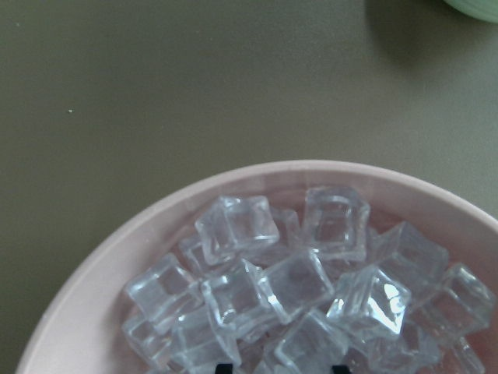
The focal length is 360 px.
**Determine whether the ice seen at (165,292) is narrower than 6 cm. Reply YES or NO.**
YES

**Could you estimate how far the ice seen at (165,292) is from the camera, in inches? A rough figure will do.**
Looks like 6 in.

